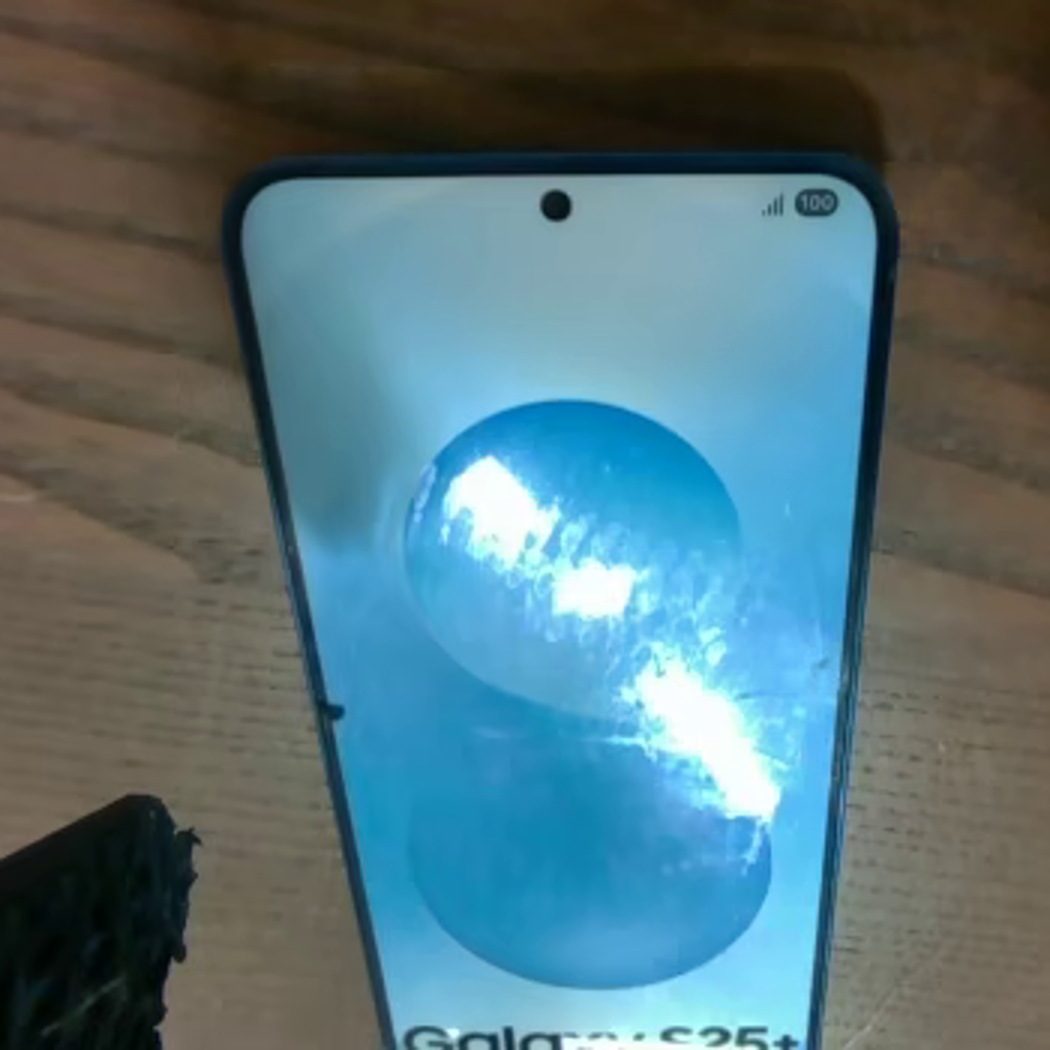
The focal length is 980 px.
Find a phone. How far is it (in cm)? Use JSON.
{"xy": [565, 340], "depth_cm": 11.4}
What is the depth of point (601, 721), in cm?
13.7
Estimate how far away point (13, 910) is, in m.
0.070
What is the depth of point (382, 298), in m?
0.111
